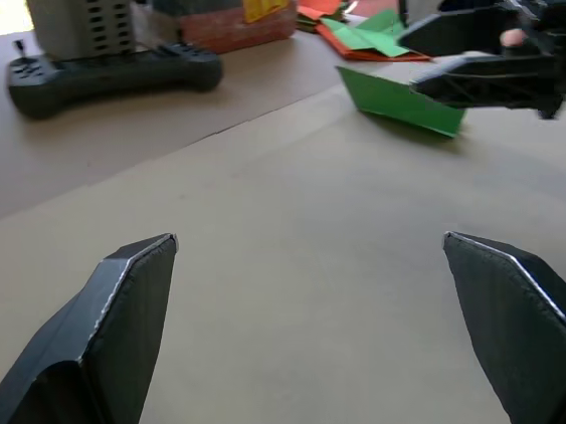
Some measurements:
Input: What distance separates the surface at 531,345 from the surface at 494,22?
Output: 25 cm.
Input: Less than 5 cm from the camera: is that where the surface at 500,388 is?
Output: No.
Input: Give the 3D distance separating the surface at 98,51 and the surface at 500,388.
Output: 43 cm.
Input: Tell me the distance from the viewpoint to the surface at 223,404.
Output: 16 cm.
Input: Which one is less deep in the scene, the surface at 450,38 or the surface at 531,345?
Output: The surface at 531,345.
Input: Would you say the surface at 531,38 or the surface at 98,51 is farther from the camera?
Output: The surface at 98,51.
Input: If I'm looking through this camera, how far away is the surface at 494,22?
Output: 25 cm.
